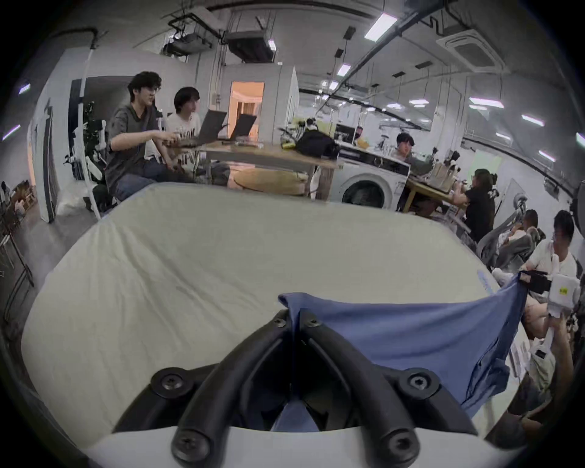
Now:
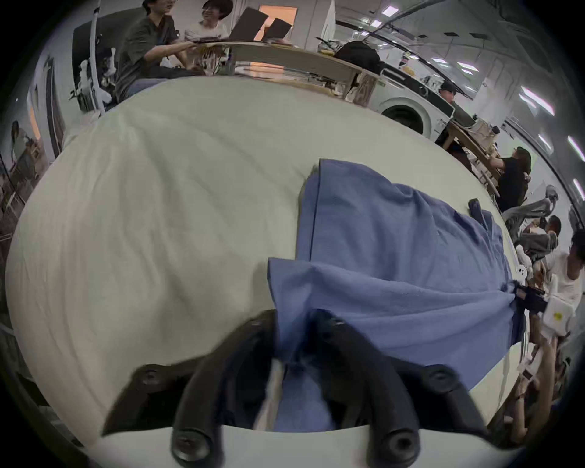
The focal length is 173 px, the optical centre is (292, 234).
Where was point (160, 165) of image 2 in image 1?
[172, 320]
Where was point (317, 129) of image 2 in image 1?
[280, 263]
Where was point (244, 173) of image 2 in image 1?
[230, 329]
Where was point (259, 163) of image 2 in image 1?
[239, 318]
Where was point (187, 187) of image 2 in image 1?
[197, 342]
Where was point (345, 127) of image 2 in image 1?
[304, 248]
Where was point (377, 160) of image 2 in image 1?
[330, 280]
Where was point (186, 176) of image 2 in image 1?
[193, 333]
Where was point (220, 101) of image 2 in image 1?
[201, 236]
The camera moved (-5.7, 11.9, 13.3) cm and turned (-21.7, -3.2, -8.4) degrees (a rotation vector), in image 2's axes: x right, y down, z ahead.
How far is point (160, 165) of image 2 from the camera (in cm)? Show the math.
In image 1: (172, 320)
Lens distortion: too large to triangulate
Depth by eye ≈ 17.8 cm
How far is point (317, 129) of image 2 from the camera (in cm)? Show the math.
In image 1: (280, 263)
Lens distortion: too large to triangulate
Depth by eye ≈ 31.5 cm
